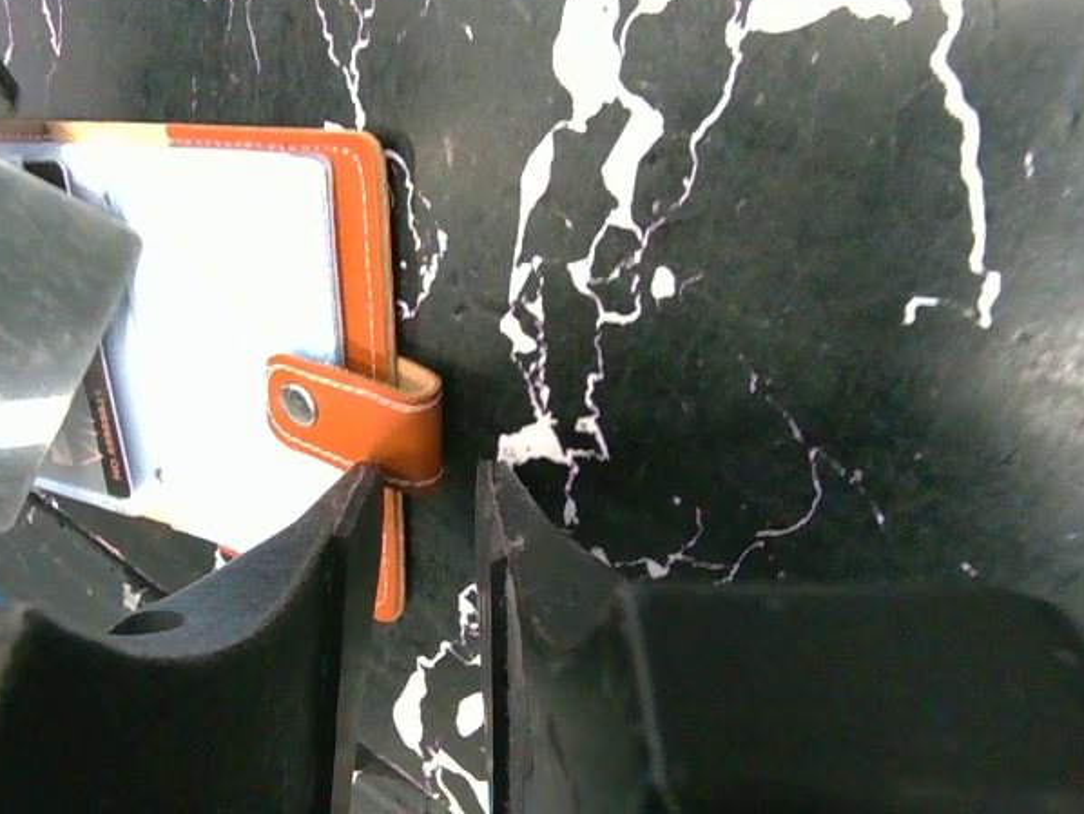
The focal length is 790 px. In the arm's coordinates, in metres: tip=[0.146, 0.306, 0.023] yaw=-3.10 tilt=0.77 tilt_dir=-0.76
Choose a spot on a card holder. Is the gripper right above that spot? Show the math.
Card holder: pixel (343, 405)
Spot straight below the gripper: (424, 480)
Gap right in the picture ≈ -0.014 m
Gap up in the picture ≈ 0.014 m
Picture right, in the arm's axes = (cos(yaw), sin(yaw)) = (cos(-3.10), sin(-3.10)) = (-0.999, -0.042)
Picture up, in the arm's axes = (-sin(yaw), cos(yaw)) = (0.042, -0.999)
Move = gap right × picture right + gap up × picture up = -0.014 × (-0.999, -0.042) + 0.014 × (0.042, -0.999) = (0.015, -0.013) m
Goal = tip + move = (0.146, 0.306) + (0.015, -0.013) = (0.161, 0.293) m
Distance to move = √(0.015² + (-0.013)²) = 0.01985 m
Lined up (within 0.02 m)? 0.01985 < 0.02, so yes
